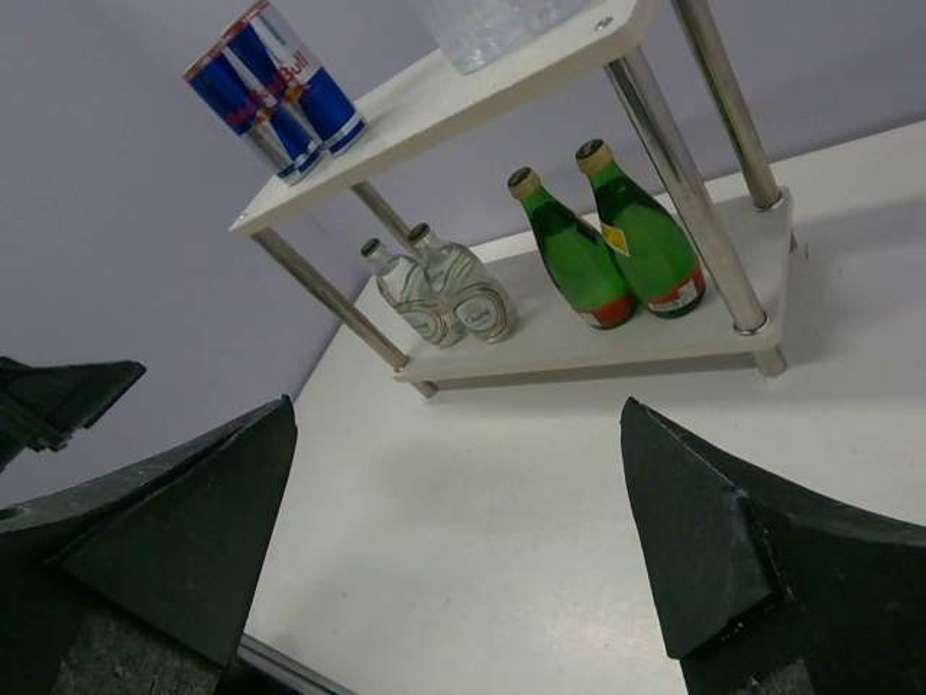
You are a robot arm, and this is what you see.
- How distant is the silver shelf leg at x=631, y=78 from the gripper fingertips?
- approximately 28.8 cm
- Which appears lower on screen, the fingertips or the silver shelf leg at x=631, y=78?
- the fingertips
